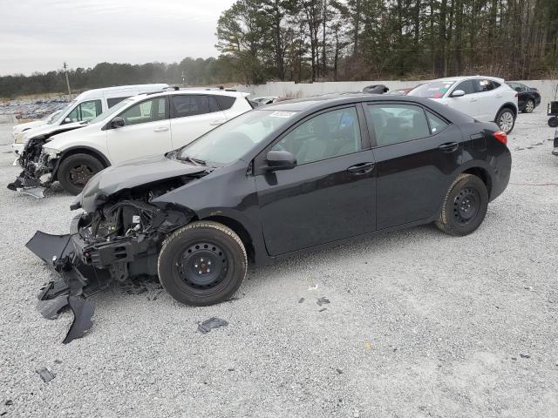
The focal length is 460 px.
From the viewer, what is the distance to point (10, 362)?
10.3 ft

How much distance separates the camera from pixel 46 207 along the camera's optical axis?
7.68 meters

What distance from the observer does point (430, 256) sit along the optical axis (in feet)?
15.3

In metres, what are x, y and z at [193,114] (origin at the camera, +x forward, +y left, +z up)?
(8.88, 1.67, 1.84)

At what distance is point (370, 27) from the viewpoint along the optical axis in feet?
153

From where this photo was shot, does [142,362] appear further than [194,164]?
No

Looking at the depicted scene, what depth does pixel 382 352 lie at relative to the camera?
10.2 feet

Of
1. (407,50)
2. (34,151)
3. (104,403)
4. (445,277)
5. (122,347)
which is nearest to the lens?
(104,403)

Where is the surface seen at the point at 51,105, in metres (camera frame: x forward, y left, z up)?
(44.09, 21.93, 9.98)

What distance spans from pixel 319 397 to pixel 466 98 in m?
11.2

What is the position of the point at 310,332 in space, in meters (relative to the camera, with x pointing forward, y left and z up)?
(3.40, -0.24, -0.92)

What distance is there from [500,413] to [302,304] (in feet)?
5.55

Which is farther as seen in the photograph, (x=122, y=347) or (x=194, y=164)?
(x=194, y=164)

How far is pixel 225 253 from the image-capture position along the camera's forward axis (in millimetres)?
3809

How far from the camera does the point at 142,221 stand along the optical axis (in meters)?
3.74

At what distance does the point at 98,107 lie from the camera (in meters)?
11.7

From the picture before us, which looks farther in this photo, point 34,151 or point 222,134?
point 34,151

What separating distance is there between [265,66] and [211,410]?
56.9m

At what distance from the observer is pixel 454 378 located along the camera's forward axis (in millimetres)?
2816

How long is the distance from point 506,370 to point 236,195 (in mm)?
2307

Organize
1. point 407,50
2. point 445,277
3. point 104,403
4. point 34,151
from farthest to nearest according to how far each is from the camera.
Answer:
point 407,50, point 34,151, point 445,277, point 104,403

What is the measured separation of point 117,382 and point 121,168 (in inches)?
86.4

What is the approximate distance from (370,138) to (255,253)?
1.58 meters
